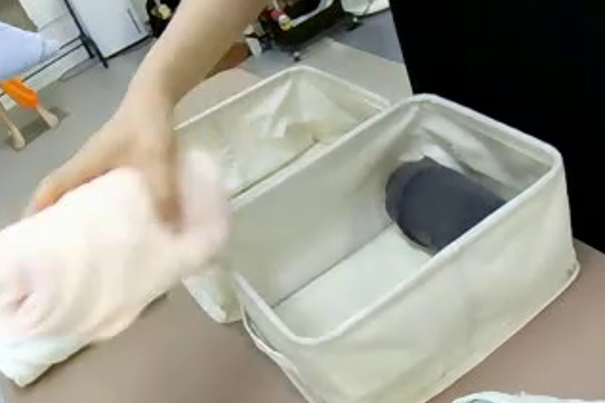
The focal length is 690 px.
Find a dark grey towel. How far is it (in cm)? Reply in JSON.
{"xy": [439, 201], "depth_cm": 65.1}
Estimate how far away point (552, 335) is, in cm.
56.8
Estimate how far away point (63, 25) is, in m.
4.546
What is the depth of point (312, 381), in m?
0.545
